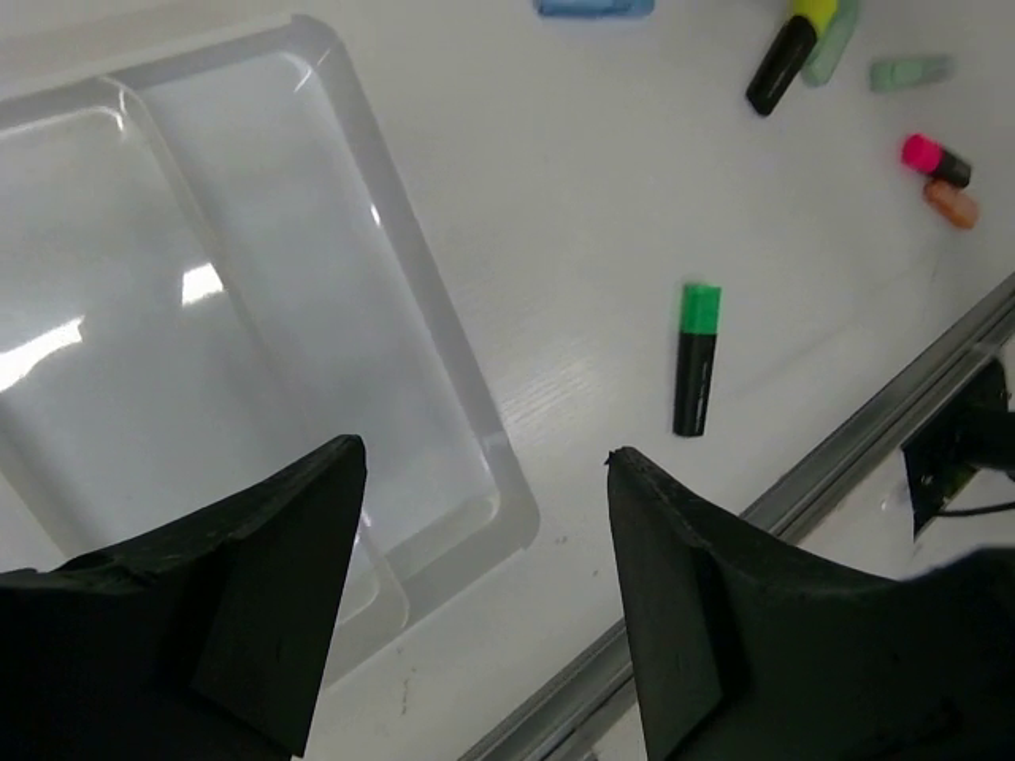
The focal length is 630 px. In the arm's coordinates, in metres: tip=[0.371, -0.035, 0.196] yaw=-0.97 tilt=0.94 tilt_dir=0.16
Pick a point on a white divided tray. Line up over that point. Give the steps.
White divided tray: at (224, 300)
Where the gripper would land: (311, 400)
Offset right in the image ~ -0.039 m
Offset up in the image ~ 0.046 m
Image right, in the arm's axes = (cos(yaw), sin(yaw)) = (cos(-0.97), sin(-0.97)) = (0.565, -0.825)
Image up, in the arm's axes = (-sin(yaw), cos(yaw)) = (0.825, 0.565)
Move = offset right * image right + offset up * image up = -0.039 * (0.565, -0.825) + 0.046 * (0.825, 0.565) = (0.016, 0.058) m
New position = tip + move = (0.371, -0.035) + (0.016, 0.058) = (0.387, 0.023) m
Length of the move = sqrt(0.016**2 + 0.058**2) = 0.060 m
Lined up to begin with (within 0.02 m)? 0.060 >= 0.02, so no
